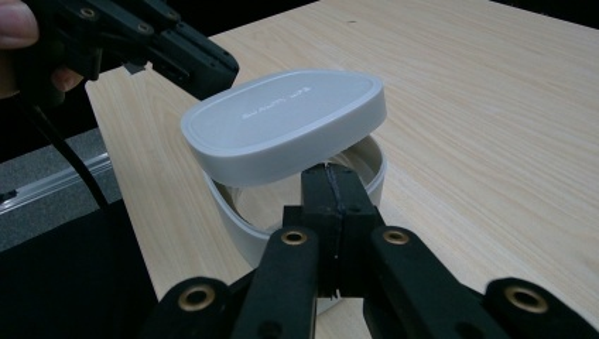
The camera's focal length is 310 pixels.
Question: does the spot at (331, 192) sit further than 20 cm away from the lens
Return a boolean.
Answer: False

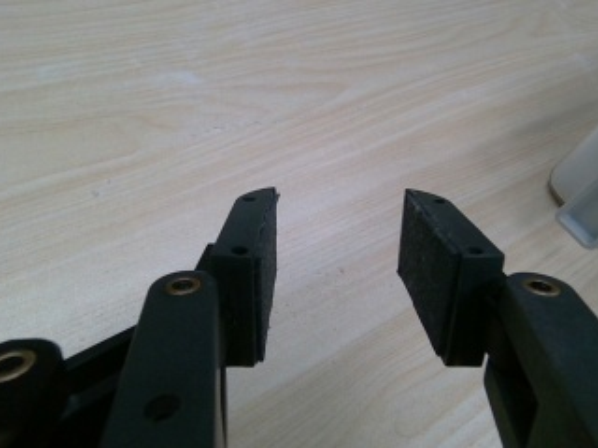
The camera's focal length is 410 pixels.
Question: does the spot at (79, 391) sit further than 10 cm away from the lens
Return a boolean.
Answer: False

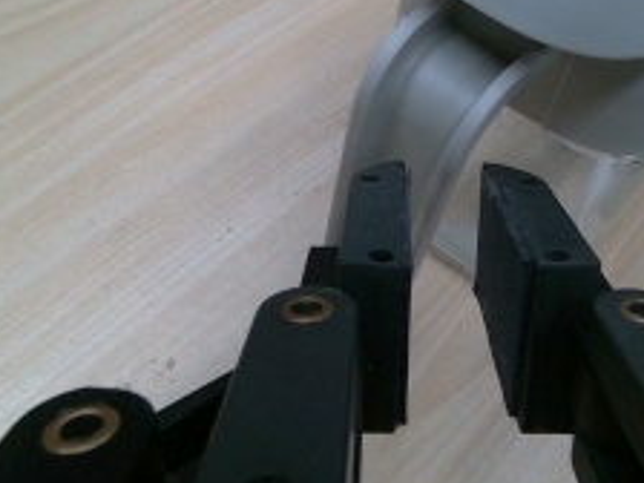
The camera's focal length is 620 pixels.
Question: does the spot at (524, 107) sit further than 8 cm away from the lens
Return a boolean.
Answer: True

